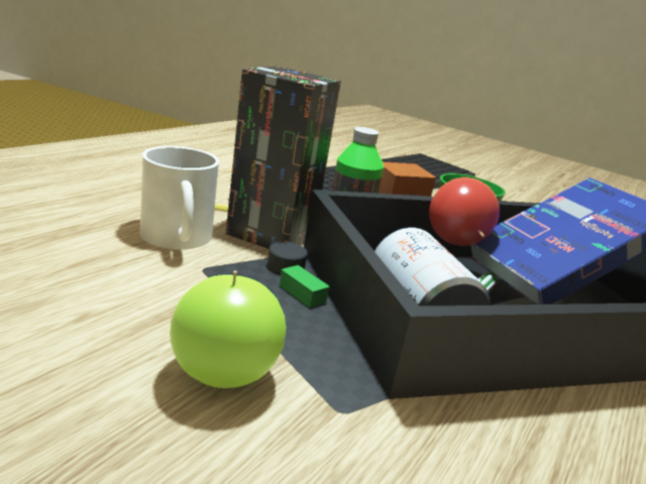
Question: Where along the depth axis is the block at <304, 285>, counting from the camera?
(A) 25 cm (B) 12 cm (C) 55 cm
Answer: (C) 55 cm

Question: How far are the cylinder at <286, 256> and the box at <279, 152> from each other?
(A) 11 cm (B) 16 cm
Answer: (A) 11 cm

Question: Checking: how far is the mug at <171, 193> from the spot at <362, 111>?
(A) 18 cm (B) 32 cm (C) 57 cm (D) 103 cm
Answer: (D) 103 cm

Question: Distance of the cylinder at <286, 256> from the lens?
(A) 18 cm (B) 108 cm (C) 32 cm (D) 59 cm
Answer: (D) 59 cm

Question: Say how far the spot at <308, 354> is from the block at <304, 285>.
(A) 9 cm (B) 4 cm
Answer: (A) 9 cm

Question: Judging by depth only, is the spot at <600, 381> nearer to the viewer than the box at <279, 152>?
(A) No (B) Yes
Answer: (B) Yes

